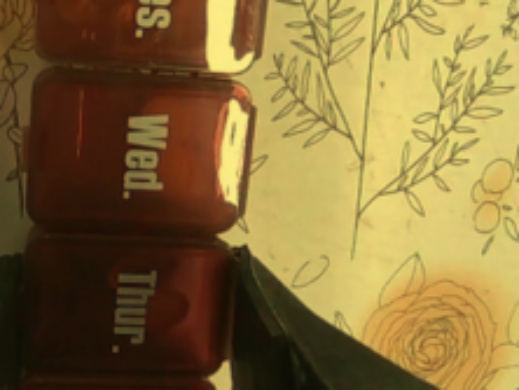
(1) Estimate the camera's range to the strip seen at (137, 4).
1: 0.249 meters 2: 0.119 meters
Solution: 2
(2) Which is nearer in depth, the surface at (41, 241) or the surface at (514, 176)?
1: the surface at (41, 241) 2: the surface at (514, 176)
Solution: 1
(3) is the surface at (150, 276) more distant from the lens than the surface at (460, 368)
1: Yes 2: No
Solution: 2
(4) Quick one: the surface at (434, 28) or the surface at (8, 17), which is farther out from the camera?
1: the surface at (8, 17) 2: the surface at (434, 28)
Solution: 2
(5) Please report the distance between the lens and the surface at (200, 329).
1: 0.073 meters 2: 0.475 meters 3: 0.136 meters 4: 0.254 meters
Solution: 3
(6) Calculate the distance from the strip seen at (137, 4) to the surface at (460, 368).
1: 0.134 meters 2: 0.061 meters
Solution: 1
